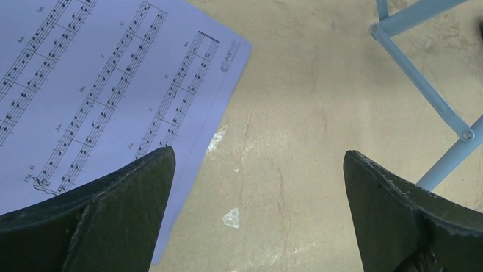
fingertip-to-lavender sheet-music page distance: 7.0 inches
